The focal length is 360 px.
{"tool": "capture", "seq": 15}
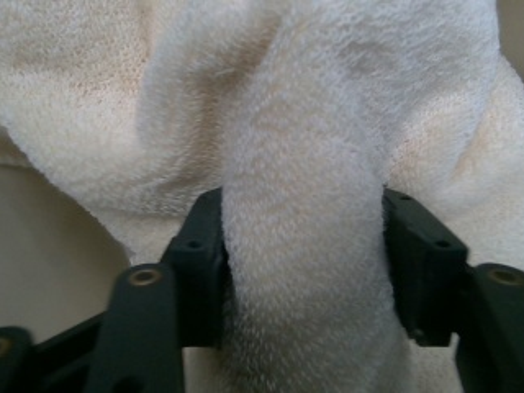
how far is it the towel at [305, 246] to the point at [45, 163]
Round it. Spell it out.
eight centimetres
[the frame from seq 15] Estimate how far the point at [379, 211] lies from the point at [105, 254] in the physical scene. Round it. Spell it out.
thirteen centimetres
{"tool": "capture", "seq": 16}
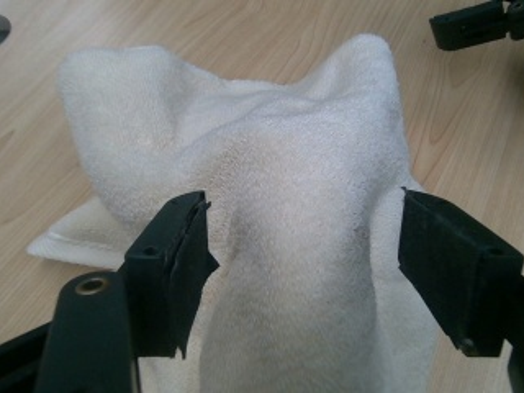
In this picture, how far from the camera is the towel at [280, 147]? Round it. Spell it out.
eleven centimetres
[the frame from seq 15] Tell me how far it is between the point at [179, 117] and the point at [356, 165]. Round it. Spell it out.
five centimetres
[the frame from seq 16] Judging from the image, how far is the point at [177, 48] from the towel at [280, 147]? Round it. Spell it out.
twenty-three centimetres
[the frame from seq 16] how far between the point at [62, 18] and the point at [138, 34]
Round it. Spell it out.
seven centimetres
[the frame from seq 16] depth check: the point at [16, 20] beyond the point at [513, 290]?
yep
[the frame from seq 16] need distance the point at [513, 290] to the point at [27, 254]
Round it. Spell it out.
twenty-five centimetres
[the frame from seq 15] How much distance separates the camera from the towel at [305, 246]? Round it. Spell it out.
eight centimetres
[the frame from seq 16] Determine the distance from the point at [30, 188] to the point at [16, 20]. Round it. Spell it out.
eighteen centimetres
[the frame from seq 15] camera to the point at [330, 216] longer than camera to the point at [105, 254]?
nope
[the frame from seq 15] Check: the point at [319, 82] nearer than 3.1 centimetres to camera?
nope
